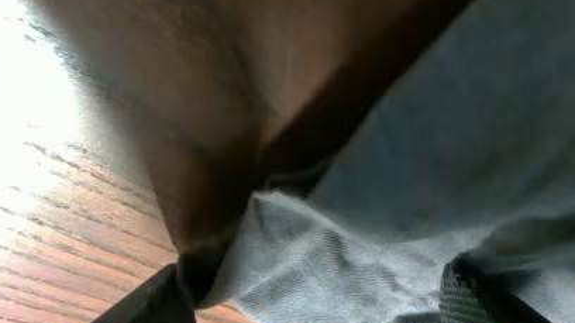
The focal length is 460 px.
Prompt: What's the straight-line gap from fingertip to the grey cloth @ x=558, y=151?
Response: 54 mm

